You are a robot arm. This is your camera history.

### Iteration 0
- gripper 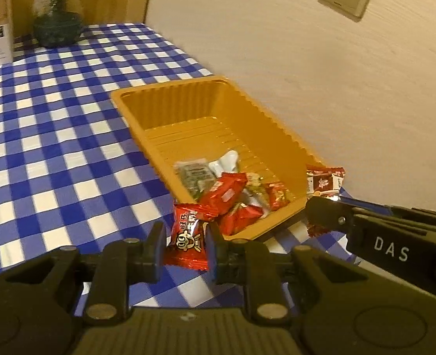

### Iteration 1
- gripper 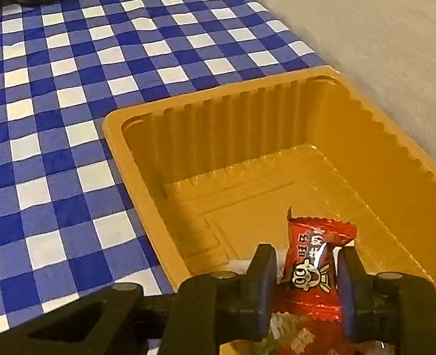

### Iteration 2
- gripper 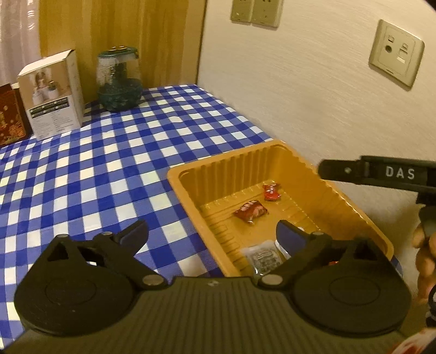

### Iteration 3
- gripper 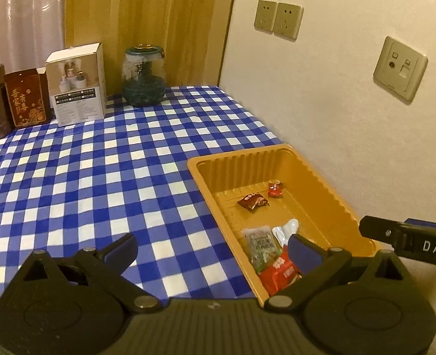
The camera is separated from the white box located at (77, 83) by 44.7cm.
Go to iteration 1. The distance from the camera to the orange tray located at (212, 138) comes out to 36.7cm.
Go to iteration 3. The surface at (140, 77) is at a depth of 53.8cm.
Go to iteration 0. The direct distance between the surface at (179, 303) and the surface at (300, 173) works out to 24.7cm.
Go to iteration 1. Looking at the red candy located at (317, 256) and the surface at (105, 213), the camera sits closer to the red candy located at (317, 256).
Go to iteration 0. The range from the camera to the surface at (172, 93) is 43.7cm.
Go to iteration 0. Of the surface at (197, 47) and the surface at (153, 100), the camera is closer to the surface at (153, 100).
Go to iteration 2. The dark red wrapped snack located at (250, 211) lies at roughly 28.5cm from the camera.
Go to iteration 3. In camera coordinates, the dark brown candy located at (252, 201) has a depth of 38.4cm.
